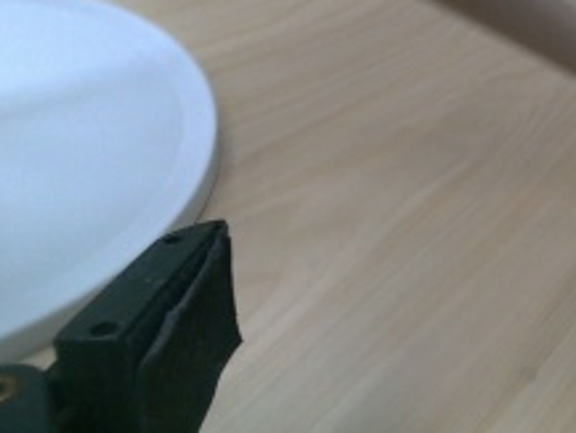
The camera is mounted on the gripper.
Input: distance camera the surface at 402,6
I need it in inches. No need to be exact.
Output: 14
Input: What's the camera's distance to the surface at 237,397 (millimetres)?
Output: 181
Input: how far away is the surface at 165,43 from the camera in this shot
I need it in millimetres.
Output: 282
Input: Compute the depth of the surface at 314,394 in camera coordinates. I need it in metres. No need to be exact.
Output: 0.18
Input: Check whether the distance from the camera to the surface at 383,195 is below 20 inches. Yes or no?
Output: yes
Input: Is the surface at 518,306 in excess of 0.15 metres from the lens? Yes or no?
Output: yes
